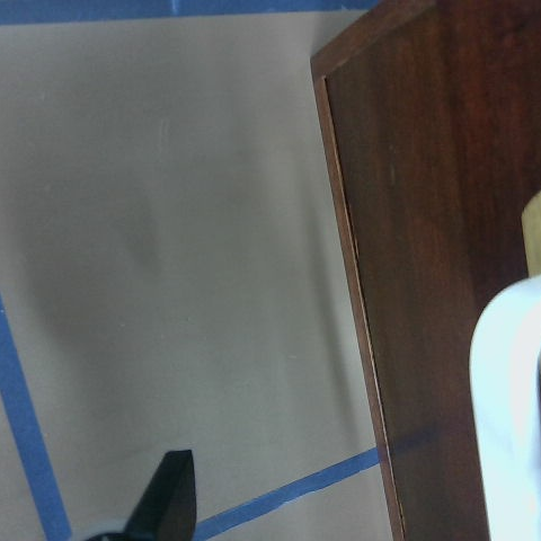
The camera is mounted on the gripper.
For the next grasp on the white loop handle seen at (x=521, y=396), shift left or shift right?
right
